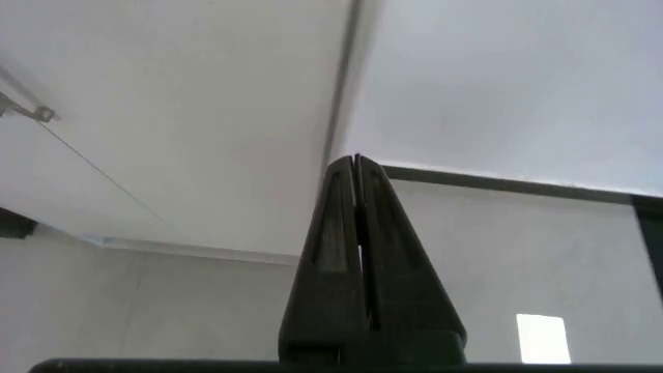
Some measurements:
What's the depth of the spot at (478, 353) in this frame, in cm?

86.2 cm

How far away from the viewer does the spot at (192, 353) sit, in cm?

78.8 cm

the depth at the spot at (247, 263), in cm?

86.9 cm

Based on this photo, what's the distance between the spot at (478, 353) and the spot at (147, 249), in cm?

89.5 cm

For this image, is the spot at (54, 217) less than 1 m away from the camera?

Yep

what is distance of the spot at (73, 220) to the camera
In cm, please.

71.6 cm

